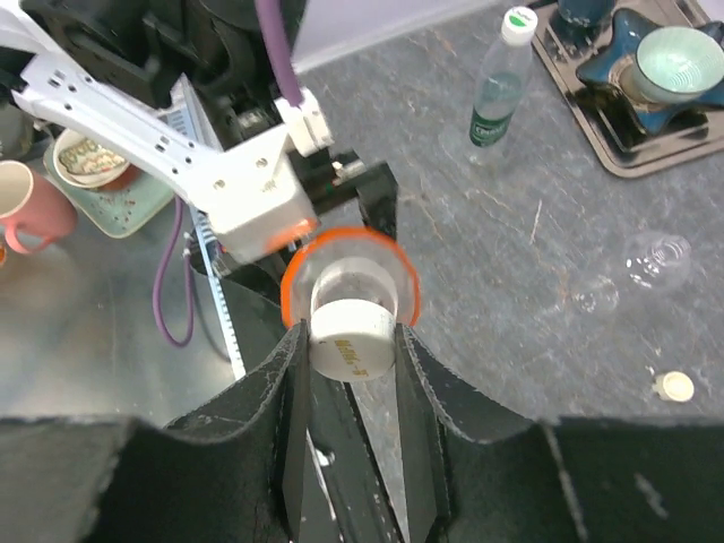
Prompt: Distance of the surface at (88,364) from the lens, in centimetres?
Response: 59.0 centimetres.

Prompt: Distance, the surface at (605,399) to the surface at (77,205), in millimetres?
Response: 780 millimetres.

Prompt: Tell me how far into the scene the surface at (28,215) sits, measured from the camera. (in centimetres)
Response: 56.7 centimetres.

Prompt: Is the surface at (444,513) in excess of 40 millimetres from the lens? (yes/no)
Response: Yes.

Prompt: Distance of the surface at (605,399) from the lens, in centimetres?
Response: 52.8 centimetres.

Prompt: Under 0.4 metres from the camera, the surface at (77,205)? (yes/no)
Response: No.

